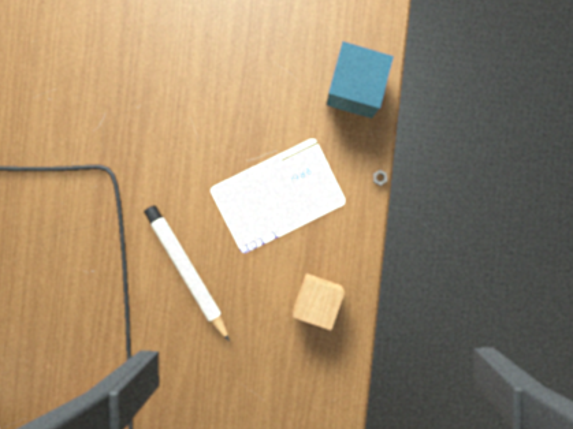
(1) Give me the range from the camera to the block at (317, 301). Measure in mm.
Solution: 319mm
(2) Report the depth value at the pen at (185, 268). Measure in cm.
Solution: 34.1cm
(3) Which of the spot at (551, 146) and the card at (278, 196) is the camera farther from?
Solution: the spot at (551, 146)
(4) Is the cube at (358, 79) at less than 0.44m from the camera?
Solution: yes
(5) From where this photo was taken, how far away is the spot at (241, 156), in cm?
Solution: 34.9cm
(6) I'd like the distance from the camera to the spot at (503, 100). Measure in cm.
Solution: 117.2cm
